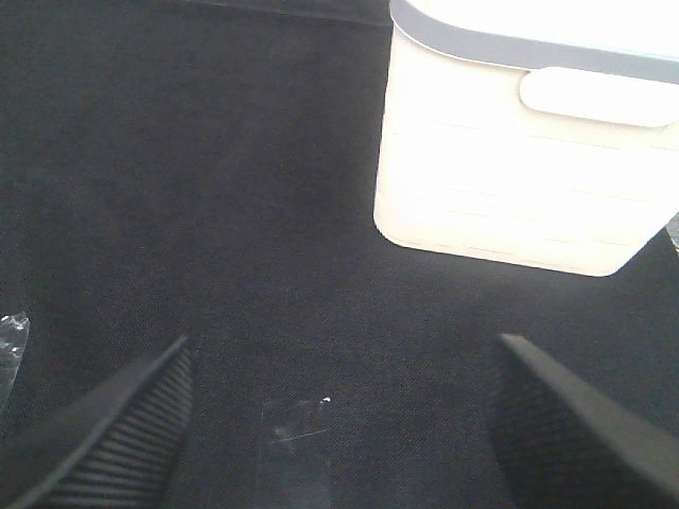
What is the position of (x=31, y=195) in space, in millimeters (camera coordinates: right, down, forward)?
(-256, -34, 446)

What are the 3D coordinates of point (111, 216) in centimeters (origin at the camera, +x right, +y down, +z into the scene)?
(-18.8, -1.6, 44.2)

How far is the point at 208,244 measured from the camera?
435 mm

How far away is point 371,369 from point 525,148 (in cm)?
18.5

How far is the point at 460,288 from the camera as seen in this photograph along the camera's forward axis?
436 millimetres

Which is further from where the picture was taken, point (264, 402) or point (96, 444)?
point (264, 402)

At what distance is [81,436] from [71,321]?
1.120 feet

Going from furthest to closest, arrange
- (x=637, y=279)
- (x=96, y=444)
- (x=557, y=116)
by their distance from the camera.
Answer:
1. (x=637, y=279)
2. (x=557, y=116)
3. (x=96, y=444)

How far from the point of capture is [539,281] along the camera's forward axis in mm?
449

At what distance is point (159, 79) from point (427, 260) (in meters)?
0.339

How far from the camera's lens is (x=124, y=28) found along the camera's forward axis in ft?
1.996

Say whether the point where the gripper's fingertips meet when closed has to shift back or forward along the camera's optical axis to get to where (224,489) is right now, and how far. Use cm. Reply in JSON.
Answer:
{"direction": "forward", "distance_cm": 20.4}

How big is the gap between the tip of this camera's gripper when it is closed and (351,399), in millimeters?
261

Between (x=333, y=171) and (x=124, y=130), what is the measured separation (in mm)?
201

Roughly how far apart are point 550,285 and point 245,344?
10.03 inches

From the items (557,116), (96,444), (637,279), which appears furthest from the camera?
(637,279)

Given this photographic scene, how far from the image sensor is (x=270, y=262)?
16.98 inches

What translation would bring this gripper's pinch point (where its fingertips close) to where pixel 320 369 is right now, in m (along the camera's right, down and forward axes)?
(-0.014, 0.064, 0.258)

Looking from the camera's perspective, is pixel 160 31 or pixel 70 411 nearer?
pixel 70 411

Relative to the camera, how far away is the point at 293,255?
1.438ft

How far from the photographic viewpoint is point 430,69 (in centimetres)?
31.2

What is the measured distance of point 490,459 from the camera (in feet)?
1.157

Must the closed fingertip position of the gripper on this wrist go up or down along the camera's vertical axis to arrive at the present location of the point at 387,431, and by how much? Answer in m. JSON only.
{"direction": "down", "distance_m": 0.099}

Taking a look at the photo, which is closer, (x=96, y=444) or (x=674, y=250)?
(x=96, y=444)

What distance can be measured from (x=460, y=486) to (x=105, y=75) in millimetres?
501

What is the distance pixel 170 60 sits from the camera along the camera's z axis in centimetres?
58.0

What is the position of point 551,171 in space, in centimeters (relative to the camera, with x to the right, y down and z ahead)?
(14.2, -4.4, 36.0)
